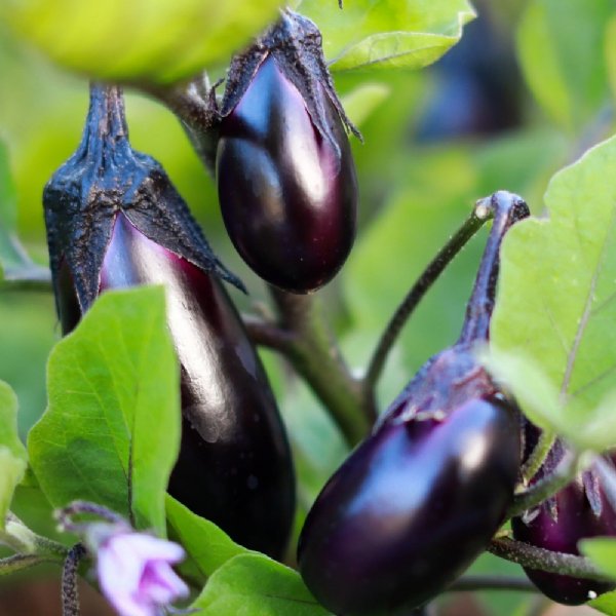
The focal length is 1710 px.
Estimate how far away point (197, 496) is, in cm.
53.7
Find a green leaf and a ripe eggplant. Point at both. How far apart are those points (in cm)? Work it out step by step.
Green leaf: at (112, 411), depth ≈ 49.7 cm
Ripe eggplant: at (204, 323), depth ≈ 52.9 cm
Difference across the image ≈ 3.5 cm
Depth difference = 52.9 − 49.7 = 3.2 cm
Straight-line distance = √(difference across the image² + depth difference²) = √(3.5² + 3.2²) = 4.7 cm
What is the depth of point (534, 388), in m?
0.426
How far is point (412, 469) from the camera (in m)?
0.461
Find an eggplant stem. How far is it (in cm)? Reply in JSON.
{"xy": [422, 291], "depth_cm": 57.6}
